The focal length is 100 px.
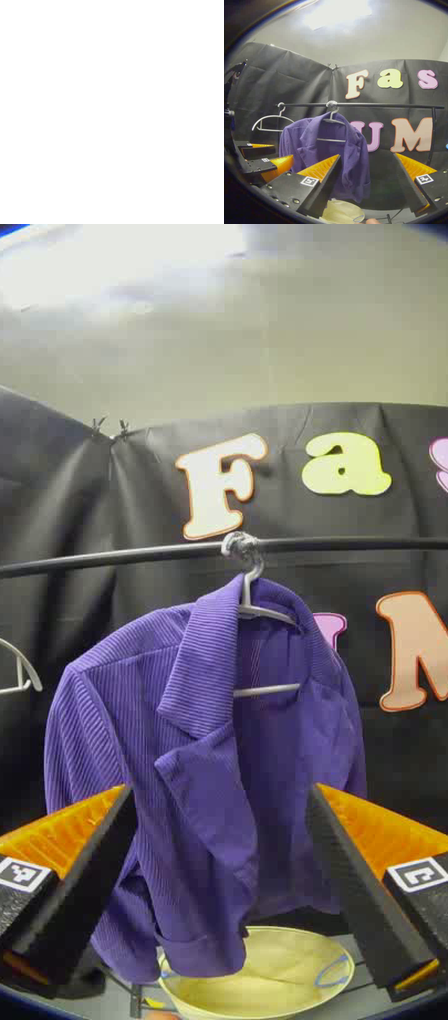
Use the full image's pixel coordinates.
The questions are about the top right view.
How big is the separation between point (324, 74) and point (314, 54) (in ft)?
1.71

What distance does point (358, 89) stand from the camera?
0.94m

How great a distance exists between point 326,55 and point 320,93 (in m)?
0.74

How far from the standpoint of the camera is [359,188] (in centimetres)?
37.7

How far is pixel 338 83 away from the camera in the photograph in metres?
1.14

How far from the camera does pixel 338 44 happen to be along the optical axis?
1.15m

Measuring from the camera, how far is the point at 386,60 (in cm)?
83.0

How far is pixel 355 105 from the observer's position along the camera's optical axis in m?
0.42

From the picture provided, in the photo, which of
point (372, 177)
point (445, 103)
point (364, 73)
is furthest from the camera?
point (364, 73)

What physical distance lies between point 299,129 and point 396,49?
1.27m

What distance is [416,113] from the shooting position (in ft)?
1.80

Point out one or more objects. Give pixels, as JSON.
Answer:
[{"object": "hamper", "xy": [341, 213]}]

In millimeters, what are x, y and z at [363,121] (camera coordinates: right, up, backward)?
(233, -94, -829)

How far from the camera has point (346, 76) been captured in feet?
3.62

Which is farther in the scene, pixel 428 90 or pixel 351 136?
pixel 428 90

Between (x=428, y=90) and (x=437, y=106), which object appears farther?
(x=428, y=90)

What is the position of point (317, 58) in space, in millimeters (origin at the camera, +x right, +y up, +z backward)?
(-330, 875, -1247)

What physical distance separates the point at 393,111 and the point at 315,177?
2.471 ft
